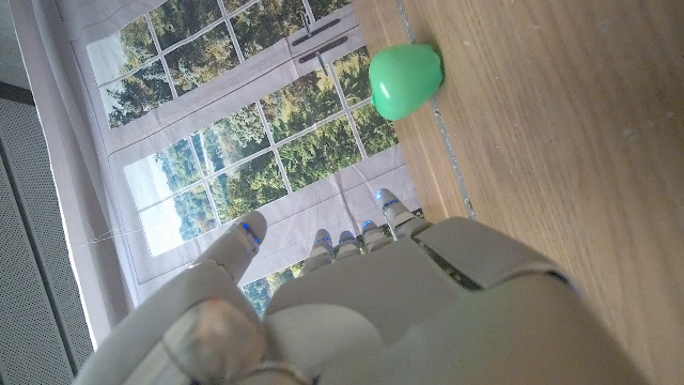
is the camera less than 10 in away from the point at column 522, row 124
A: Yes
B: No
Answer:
A: Yes
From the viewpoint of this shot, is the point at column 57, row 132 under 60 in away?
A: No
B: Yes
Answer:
B: Yes
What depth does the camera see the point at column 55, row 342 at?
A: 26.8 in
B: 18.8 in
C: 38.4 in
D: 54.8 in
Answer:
C: 38.4 in
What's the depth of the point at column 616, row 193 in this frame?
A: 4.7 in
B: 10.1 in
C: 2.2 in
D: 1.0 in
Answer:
A: 4.7 in
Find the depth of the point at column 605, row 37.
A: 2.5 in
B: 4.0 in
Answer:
B: 4.0 in
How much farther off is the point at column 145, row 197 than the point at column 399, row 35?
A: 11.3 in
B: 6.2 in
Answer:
A: 11.3 in
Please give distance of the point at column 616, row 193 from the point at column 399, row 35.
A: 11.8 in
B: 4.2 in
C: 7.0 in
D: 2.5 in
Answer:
A: 11.8 in
